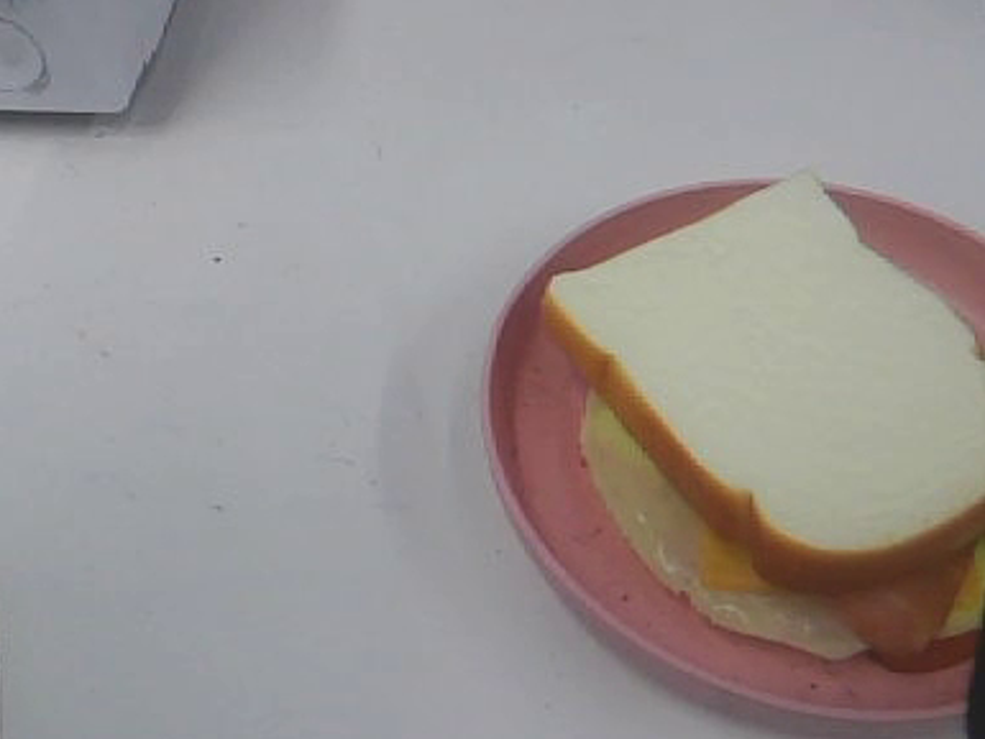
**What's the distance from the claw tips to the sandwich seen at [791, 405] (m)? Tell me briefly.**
I estimate 0.269 metres.

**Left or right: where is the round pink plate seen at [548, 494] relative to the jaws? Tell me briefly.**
That's right.

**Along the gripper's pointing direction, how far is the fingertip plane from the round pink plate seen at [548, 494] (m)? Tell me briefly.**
About 0.264 metres, forward only.

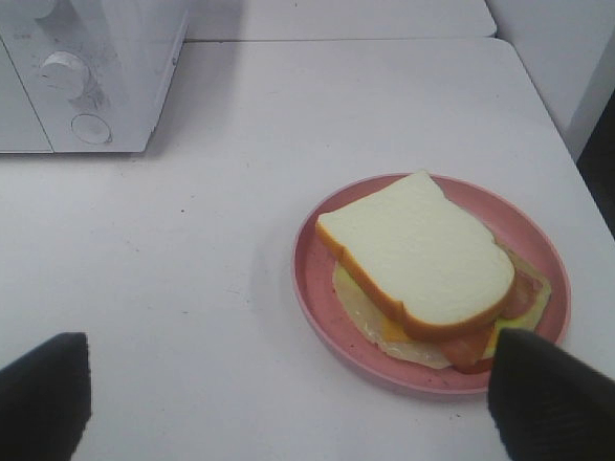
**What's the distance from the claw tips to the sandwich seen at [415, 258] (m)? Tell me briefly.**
I estimate 0.273 metres.

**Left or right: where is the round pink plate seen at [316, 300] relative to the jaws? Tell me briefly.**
That's right.

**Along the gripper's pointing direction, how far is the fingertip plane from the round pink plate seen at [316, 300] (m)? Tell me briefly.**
About 0.267 metres, forward only.

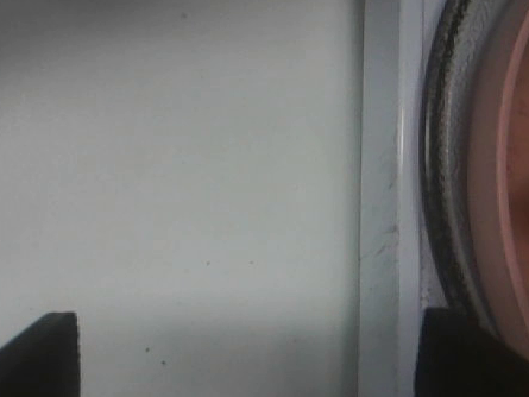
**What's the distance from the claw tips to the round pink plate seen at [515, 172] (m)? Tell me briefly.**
I estimate 0.130 metres.

